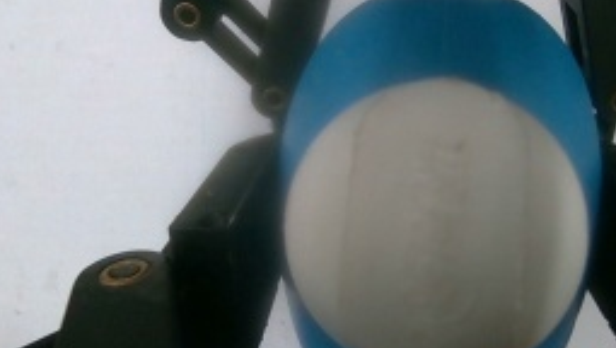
Is pixel (184, 8) more in the foreground than pixel (375, 141)? (Y/N)
N

Is pixel (479, 312) more in the foreground than pixel (83, 233)? (Y/N)
Y

Is pixel (537, 216) more in the foreground than pixel (264, 112)? (Y/N)
Y

i need the depth for pixel (472, 184)
No need to be exact.
59 mm

